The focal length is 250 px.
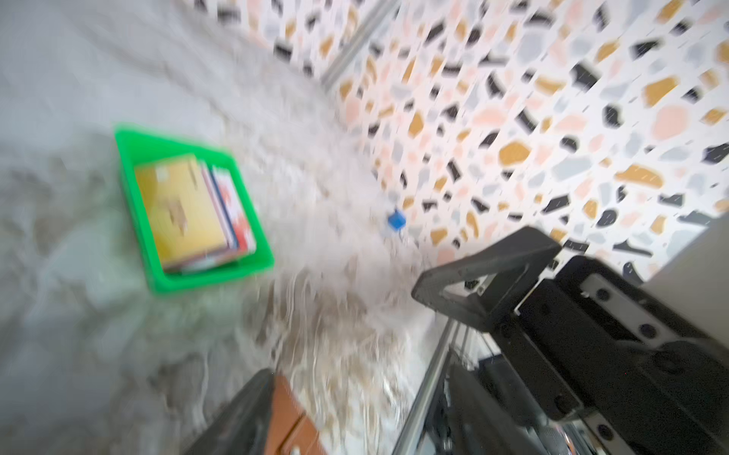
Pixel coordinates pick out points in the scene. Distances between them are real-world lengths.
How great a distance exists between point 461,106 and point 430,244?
1.144 ft

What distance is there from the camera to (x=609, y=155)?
21.28 inches

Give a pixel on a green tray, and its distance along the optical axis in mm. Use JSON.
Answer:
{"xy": [198, 281], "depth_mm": 204}

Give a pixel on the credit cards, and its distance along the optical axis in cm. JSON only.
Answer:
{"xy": [185, 209], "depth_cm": 21.8}

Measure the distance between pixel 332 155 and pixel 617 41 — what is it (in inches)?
23.99

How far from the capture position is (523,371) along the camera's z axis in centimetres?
14.0

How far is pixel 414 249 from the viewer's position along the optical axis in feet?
2.124

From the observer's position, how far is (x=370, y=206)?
58.4cm

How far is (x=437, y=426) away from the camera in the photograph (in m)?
0.366

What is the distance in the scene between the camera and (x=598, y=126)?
0.542 metres

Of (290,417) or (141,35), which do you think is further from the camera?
(141,35)

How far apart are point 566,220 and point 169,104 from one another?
76.7cm

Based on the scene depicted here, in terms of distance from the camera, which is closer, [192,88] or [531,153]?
[192,88]

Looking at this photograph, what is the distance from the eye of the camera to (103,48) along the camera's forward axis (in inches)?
10.89

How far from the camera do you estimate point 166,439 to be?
0.165 meters

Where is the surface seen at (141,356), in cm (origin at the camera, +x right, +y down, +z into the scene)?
(-15.1, 7.7, 17.6)

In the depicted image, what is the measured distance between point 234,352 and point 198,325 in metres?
0.037

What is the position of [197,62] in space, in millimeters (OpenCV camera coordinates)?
(-243, -244, 382)

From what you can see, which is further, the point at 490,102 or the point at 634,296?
the point at 490,102
